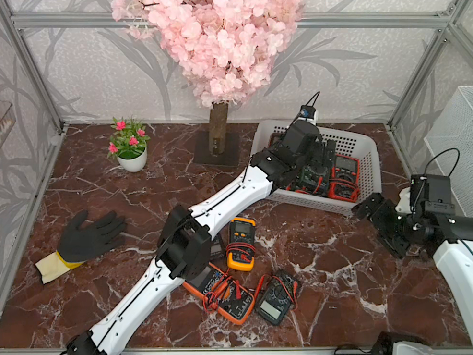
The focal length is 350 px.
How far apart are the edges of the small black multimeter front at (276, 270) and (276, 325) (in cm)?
11.9
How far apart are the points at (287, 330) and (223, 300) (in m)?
0.162
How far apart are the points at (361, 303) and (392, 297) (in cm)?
8.0
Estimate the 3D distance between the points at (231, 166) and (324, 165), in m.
0.329
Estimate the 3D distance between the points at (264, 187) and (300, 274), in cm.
32.5
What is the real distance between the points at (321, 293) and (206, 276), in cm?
28.7
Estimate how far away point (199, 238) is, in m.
0.618
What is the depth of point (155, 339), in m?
0.803
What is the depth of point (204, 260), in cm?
65.6
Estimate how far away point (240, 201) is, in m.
0.687
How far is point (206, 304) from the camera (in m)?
0.811
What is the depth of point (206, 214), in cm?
65.3
